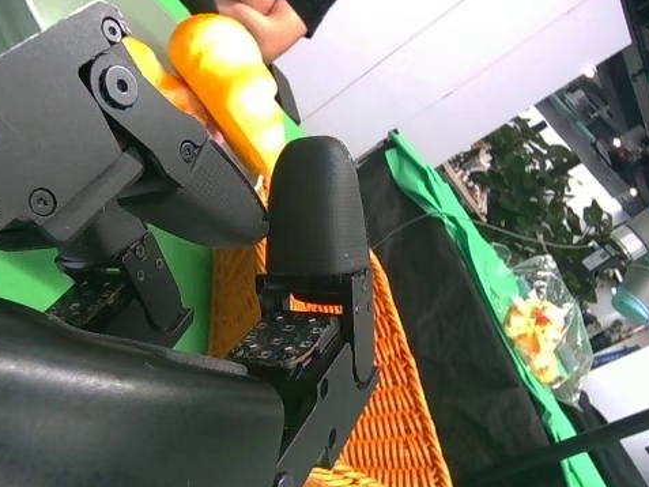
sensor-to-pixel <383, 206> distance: 1.22 m
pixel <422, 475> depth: 0.38 m
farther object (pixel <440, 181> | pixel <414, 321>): pixel <440, 181>
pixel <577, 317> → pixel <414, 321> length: 0.29 m
